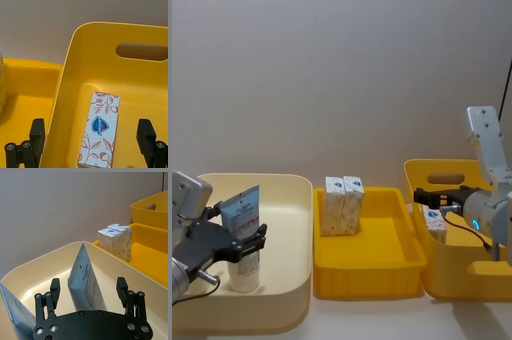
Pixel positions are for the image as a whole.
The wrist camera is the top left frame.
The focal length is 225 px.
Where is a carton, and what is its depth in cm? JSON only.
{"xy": [101, 113], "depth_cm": 27.1}
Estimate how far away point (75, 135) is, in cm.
32.3
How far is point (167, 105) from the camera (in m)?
0.359
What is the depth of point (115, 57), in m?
0.341
